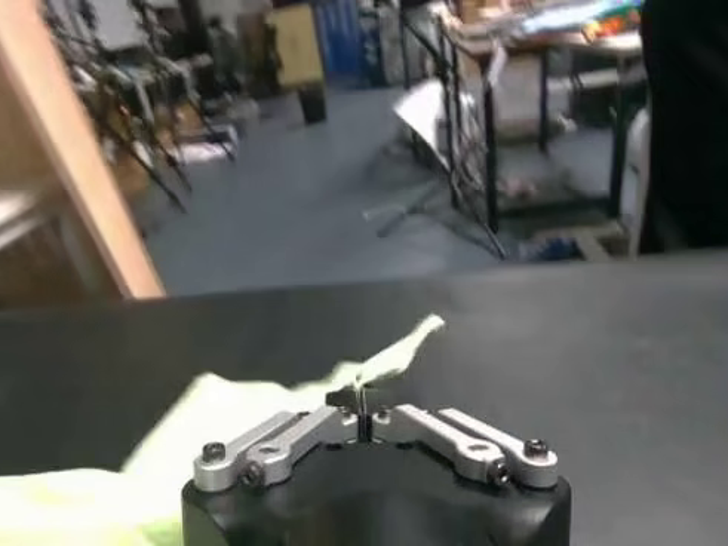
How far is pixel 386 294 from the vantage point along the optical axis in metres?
0.37

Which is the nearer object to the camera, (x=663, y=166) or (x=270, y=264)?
(x=663, y=166)

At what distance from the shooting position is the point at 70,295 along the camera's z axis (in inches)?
46.49

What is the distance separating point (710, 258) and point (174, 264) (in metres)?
2.54

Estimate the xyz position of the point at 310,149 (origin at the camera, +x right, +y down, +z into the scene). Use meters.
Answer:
(-0.458, -1.047, 4.137)

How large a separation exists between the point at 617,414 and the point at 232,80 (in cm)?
650.9

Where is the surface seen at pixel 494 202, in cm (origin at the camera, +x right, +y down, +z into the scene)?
(54.4, -29.5, 209.1)

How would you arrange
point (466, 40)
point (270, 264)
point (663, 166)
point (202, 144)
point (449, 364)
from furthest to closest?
point (202, 144), point (270, 264), point (466, 40), point (663, 166), point (449, 364)

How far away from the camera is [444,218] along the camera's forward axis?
8.042ft

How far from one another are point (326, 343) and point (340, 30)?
7640mm

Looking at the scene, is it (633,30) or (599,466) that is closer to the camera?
(599,466)

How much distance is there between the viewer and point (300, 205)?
9.836ft

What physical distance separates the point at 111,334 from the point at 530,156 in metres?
2.98

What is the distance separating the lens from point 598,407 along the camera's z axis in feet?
0.82

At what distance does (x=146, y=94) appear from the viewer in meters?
4.48

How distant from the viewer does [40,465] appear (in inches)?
10.72

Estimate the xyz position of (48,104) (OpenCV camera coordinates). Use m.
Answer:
(-0.600, -0.319, 0.890)

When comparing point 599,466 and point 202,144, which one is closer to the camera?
point 599,466

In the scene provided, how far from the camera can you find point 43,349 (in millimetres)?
383

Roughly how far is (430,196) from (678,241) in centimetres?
170.7

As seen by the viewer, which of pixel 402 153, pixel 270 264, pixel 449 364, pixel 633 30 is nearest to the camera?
pixel 449 364

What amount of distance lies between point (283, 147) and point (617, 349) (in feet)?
14.15

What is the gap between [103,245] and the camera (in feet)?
3.10
